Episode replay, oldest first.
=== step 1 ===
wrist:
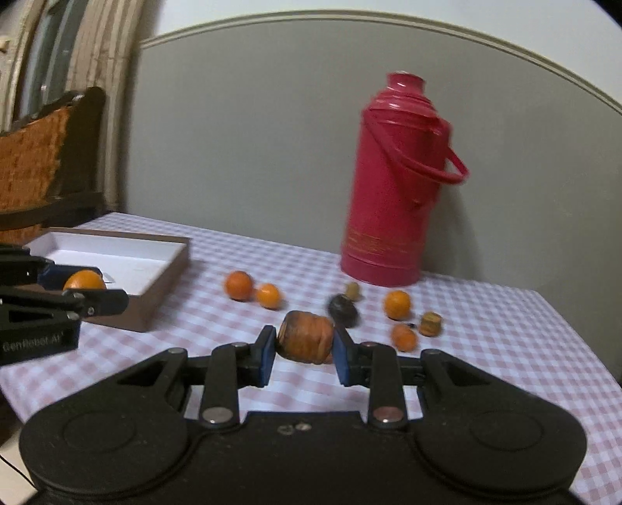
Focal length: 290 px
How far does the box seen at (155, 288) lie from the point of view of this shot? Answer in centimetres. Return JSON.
{"result_cm": 30.6}

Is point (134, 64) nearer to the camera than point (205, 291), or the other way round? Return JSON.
{"result": "point (205, 291)"}

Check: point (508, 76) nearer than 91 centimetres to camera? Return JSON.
{"result": true}

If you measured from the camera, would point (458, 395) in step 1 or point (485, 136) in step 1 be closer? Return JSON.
{"result": "point (458, 395) in step 1"}

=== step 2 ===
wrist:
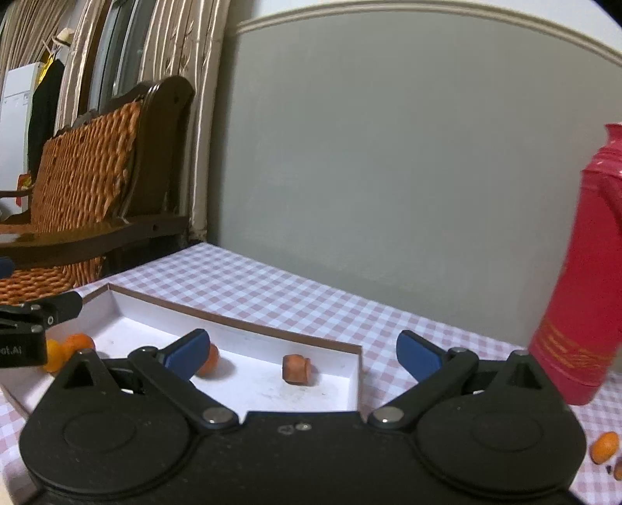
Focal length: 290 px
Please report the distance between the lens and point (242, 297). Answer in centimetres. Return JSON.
{"result_cm": 43.9}

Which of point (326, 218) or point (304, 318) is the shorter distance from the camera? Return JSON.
{"result": "point (304, 318)"}

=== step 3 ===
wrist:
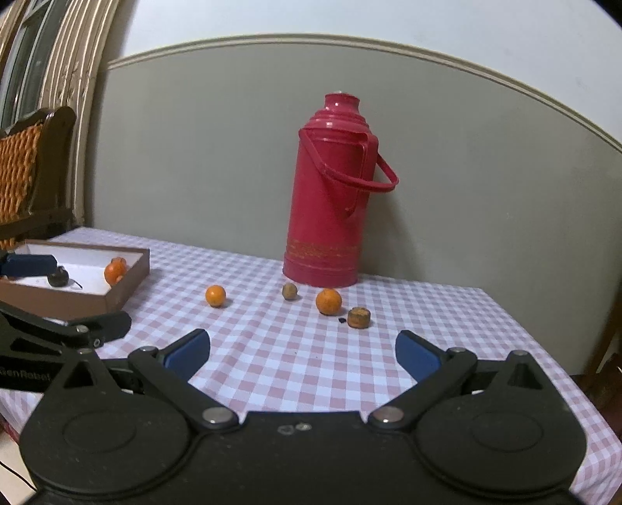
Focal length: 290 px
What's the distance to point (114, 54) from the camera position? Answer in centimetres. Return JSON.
{"result_cm": 61.5}

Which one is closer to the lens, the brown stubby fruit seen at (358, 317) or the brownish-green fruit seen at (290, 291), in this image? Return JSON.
{"result": "brown stubby fruit"}

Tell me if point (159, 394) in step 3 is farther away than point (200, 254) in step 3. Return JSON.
{"result": false}

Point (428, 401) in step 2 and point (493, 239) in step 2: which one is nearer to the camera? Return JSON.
{"result": "point (428, 401) in step 2"}

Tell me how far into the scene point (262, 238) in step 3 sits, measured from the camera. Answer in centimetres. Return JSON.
{"result_cm": 69.4}

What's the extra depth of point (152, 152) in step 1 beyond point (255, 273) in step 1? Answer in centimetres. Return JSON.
{"result_cm": 23.4}

